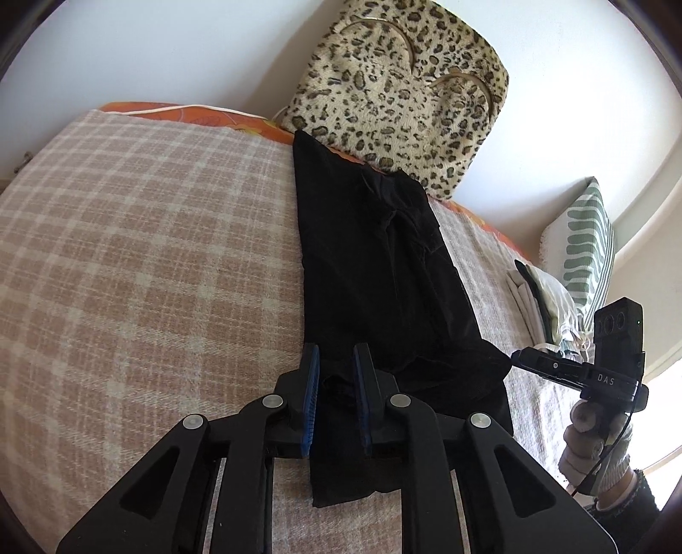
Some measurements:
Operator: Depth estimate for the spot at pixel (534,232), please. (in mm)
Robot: I'd say 750 millimetres.
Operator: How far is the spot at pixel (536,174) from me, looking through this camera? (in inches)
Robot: The spot at pixel (536,174) sits about 21.9 inches away.
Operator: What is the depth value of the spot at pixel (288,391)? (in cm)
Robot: Its depth is about 8.5 centimetres.
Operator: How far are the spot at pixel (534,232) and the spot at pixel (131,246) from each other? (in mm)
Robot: ~1076 millimetres
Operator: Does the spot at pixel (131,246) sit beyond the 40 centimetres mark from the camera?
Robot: no
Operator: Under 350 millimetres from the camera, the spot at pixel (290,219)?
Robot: yes
